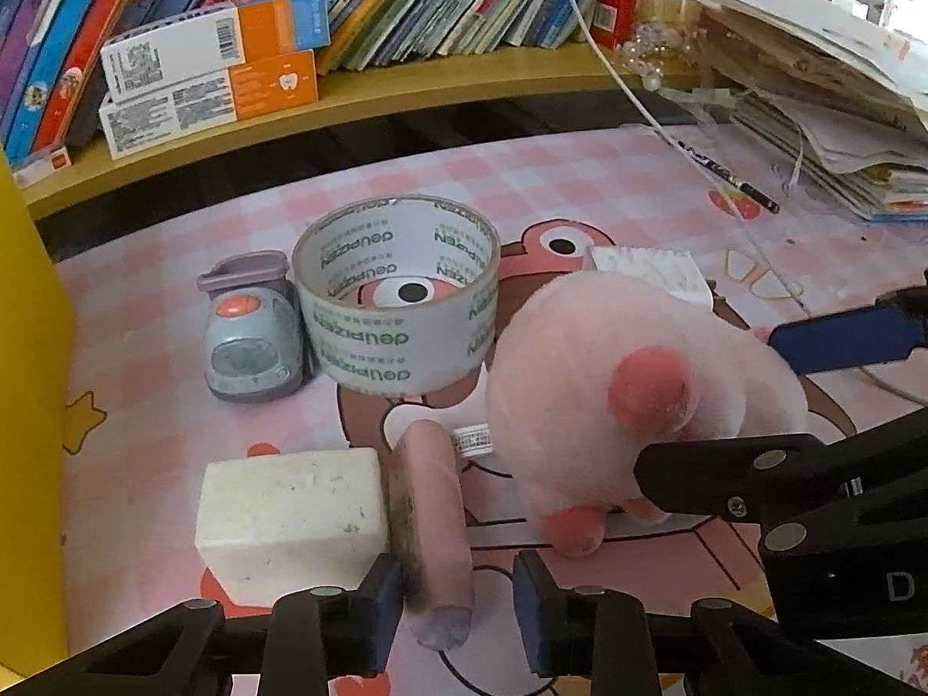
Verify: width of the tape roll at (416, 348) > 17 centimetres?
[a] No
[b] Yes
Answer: [a]
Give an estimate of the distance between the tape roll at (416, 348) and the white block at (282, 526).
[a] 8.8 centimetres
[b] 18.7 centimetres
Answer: [a]
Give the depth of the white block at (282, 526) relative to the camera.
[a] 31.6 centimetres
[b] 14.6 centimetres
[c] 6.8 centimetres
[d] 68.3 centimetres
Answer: [b]
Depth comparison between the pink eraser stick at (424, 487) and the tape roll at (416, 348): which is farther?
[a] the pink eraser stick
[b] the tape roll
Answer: [b]
